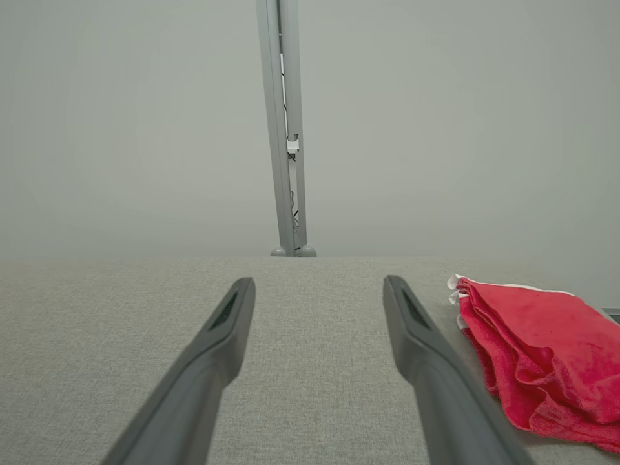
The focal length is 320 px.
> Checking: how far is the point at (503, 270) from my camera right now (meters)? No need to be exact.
0.44 meters.
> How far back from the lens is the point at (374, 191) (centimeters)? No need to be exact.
73 centimeters.
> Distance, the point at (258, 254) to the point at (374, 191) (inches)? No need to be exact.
13 inches.
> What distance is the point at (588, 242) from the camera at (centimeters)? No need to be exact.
72 centimeters.
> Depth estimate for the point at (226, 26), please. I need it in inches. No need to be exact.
24 inches.
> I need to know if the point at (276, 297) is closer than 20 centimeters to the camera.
No.
